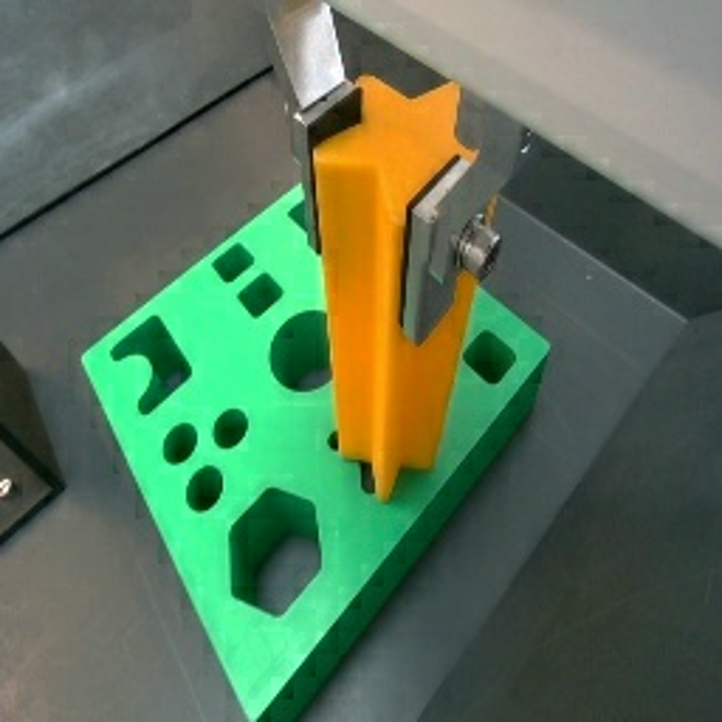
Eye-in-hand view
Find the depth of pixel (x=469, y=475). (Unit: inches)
10.7 inches
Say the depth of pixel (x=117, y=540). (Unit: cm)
30.2 centimetres
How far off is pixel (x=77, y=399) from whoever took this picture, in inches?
14.4 inches
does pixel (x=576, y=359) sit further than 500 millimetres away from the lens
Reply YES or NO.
NO
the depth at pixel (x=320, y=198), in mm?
137 millimetres
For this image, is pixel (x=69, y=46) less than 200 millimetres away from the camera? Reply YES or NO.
NO
